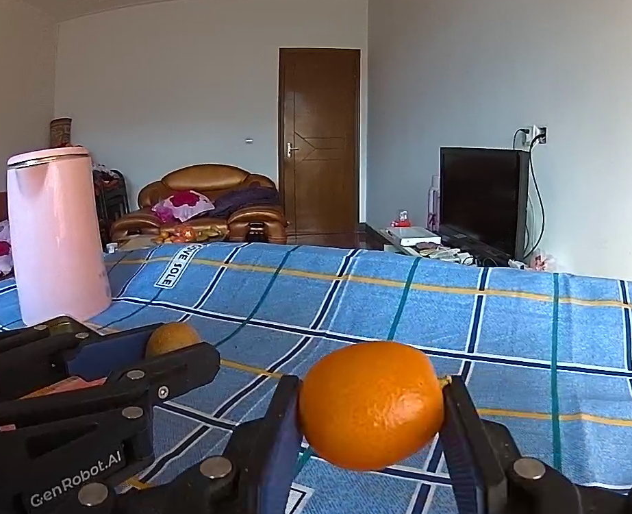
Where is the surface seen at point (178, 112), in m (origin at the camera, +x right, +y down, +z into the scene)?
(-1.470, -1.506, 4.083)

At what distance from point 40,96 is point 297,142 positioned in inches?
115.76

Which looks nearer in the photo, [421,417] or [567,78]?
[421,417]

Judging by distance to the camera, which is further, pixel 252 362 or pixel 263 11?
pixel 263 11

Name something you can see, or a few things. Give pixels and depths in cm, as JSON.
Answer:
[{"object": "brown fruit", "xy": [172, 339], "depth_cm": 17.6}]

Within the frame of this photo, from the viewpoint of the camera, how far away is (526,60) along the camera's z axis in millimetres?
1542

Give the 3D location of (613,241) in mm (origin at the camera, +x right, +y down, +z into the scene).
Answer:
(985, -64, 1154)

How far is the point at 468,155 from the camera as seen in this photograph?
183.9 centimetres

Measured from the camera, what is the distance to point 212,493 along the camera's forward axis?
2.65 inches

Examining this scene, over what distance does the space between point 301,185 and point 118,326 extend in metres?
4.17

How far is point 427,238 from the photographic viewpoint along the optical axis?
223.0 centimetres

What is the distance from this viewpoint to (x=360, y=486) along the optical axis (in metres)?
0.22

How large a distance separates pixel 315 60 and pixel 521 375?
14.733 ft

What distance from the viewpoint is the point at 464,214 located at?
1.93 metres

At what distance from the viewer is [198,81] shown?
159.24 inches

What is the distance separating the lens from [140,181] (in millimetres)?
4169

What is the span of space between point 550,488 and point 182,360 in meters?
0.14

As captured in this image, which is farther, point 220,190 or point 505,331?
point 220,190
